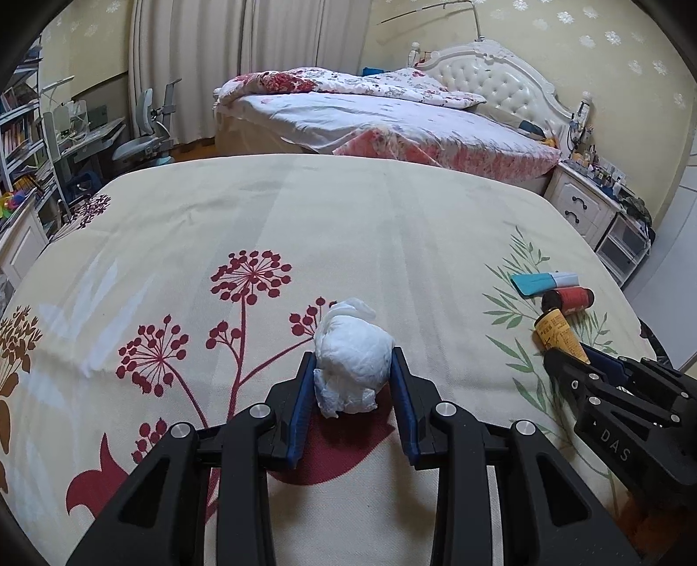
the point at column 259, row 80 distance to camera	0.910 metres
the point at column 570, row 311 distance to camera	0.167 metres
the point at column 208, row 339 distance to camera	0.138 metres
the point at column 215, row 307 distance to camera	0.154 metres
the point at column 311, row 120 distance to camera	0.636 metres
